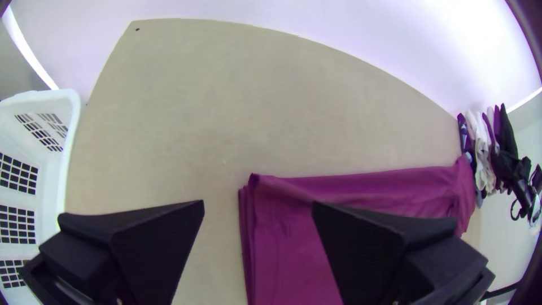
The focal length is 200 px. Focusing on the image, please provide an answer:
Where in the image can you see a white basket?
(71,130)

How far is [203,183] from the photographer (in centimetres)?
18.0

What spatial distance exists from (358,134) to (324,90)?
7.7cm

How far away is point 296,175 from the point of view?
0.203 m

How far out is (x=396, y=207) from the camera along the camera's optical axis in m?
0.220

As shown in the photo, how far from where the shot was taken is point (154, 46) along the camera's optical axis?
8.13 inches

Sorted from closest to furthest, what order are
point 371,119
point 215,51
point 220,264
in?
point 220,264, point 215,51, point 371,119

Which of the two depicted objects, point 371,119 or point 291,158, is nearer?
point 291,158

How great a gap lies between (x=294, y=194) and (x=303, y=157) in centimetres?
4.4

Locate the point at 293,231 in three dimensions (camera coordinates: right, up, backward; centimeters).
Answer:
(3.7, -7.6, -18.6)

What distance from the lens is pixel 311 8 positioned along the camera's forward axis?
25.3 cm

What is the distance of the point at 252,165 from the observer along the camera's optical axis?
0.643ft

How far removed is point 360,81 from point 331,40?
100 mm

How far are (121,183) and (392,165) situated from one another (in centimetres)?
35.2

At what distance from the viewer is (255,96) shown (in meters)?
0.217

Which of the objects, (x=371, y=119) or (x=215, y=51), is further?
(x=371, y=119)

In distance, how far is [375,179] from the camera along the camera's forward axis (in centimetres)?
22.3

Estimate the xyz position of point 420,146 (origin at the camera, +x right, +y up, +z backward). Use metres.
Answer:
(0.316, 0.020, -0.280)
